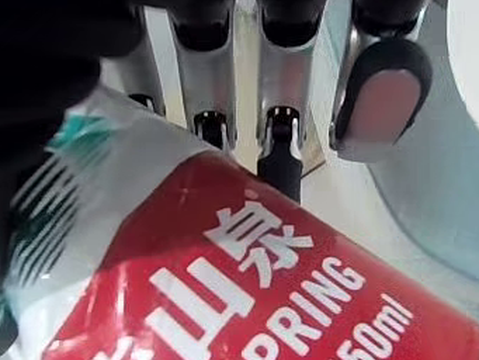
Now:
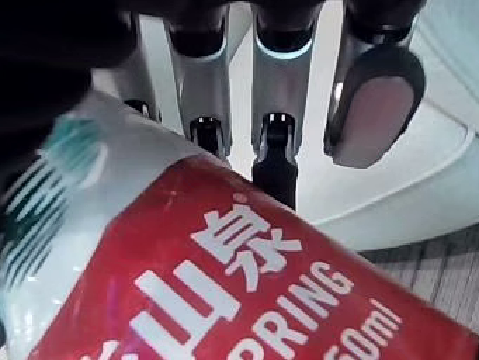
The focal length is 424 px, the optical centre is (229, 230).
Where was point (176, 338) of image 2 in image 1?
moved
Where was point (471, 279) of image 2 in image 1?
out of view
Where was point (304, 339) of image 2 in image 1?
moved
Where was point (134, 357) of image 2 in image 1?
moved
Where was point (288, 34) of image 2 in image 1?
on the gripper
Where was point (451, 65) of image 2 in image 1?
[465, 271]
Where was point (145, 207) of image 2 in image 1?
moved
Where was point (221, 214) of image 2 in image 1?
moved
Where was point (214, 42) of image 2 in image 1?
on the gripper
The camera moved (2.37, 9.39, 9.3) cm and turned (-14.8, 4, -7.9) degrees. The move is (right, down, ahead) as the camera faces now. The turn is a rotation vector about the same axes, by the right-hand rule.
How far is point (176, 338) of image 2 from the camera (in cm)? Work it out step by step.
Match in image 1: it moved, so can't triangulate
Depth ≈ 7.0 cm
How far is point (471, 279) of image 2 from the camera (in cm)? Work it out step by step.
Match in image 1: out of view, so can't triangulate
Depth ≈ 71.0 cm
